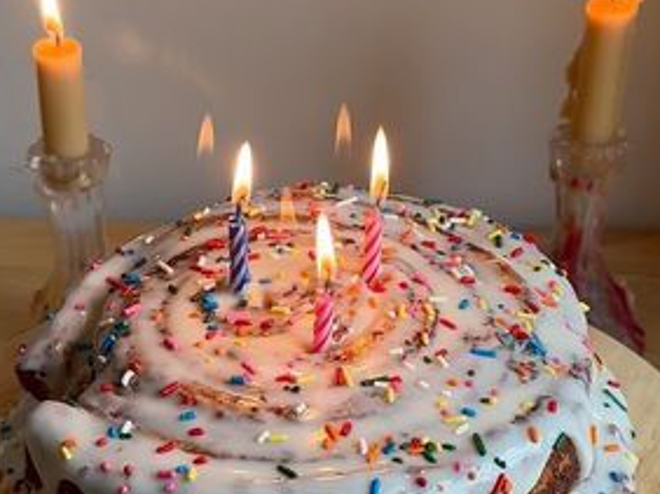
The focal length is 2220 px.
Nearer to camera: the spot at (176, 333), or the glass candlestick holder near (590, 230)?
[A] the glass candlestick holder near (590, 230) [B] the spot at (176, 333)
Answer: [B]
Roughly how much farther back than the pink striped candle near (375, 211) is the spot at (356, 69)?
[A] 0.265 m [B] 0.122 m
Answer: [A]
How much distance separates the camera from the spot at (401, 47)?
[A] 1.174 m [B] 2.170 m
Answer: [A]
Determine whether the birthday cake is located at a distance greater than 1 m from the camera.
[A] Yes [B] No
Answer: [B]
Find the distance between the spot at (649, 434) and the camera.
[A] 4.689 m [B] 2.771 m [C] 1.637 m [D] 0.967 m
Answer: [D]
